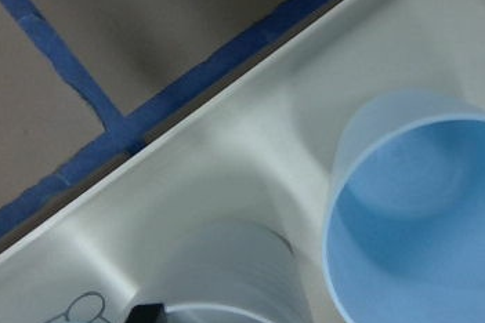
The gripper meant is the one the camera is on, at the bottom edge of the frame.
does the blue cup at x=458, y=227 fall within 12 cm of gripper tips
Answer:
Yes.
